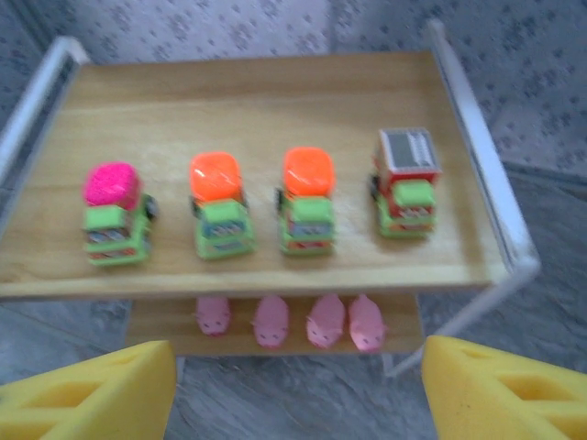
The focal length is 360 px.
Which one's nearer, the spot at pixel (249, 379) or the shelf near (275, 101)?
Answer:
the shelf near (275, 101)
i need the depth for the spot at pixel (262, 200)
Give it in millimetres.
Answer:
about 218 mm
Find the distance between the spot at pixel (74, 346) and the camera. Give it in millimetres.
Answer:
about 506 mm
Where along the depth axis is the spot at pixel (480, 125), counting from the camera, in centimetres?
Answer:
about 21.0 cm
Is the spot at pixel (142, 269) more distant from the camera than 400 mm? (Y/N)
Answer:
N
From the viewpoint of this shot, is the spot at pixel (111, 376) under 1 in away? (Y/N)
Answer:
N
